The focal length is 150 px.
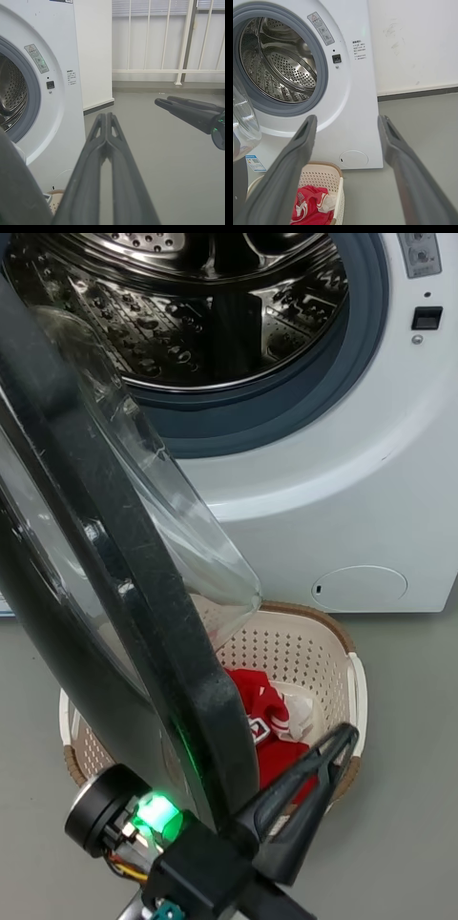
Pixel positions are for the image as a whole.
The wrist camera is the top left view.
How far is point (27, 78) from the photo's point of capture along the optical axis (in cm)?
42.5

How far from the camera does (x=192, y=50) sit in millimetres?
1535

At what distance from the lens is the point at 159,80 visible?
5.715 feet

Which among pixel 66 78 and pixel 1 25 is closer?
pixel 1 25

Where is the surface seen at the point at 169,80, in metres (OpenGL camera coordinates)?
(0.633, 0.363, -1.719)

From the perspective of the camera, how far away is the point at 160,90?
166.0cm

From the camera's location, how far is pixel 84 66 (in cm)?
116.7

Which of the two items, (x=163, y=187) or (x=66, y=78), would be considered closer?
(x=66, y=78)

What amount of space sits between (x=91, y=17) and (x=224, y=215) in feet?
4.322

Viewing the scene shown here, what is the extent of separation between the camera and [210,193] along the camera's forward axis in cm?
65.4

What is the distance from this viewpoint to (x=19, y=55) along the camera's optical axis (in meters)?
0.387

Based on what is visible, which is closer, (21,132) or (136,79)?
(21,132)

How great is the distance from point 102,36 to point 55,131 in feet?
3.095

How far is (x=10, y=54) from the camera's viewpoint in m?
0.372

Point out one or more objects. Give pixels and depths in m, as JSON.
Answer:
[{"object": "white railing", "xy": [185, 46], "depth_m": 1.461}]

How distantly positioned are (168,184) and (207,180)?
19.0cm

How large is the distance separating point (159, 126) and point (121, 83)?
0.822m

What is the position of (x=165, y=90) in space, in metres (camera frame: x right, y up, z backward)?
(0.565, 0.237, -1.628)
